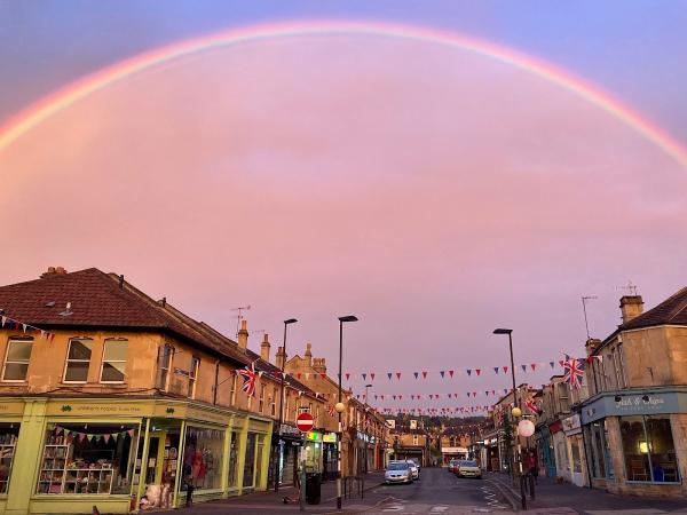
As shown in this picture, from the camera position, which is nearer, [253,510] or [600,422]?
[253,510]

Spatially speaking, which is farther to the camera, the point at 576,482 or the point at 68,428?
the point at 576,482

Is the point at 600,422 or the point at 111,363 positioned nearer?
the point at 111,363

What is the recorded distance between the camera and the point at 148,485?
2180cm

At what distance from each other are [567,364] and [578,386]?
868cm

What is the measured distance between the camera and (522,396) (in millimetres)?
64312

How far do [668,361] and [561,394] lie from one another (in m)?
19.4

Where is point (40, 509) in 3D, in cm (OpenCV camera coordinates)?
(-1125, 938, 2047)

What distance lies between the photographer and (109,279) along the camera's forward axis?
85.9ft

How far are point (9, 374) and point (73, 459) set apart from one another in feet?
14.6

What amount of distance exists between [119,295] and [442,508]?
16.4m

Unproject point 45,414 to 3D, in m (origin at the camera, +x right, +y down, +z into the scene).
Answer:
(-11.61, 6.13, 21.44)

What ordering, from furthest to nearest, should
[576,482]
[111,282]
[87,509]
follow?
[576,482]
[111,282]
[87,509]

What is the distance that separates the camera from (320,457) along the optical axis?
46.2 metres

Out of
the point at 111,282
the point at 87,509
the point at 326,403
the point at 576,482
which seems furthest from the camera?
the point at 326,403

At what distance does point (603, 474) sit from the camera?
30.5 m

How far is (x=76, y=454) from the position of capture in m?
21.5

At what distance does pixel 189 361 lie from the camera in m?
25.6

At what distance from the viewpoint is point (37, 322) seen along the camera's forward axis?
22297 mm

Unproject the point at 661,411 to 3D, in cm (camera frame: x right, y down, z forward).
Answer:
(1419, 688, 2461)

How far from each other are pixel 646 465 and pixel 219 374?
20938mm

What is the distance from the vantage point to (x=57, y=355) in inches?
878

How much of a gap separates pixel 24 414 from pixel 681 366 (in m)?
27.8
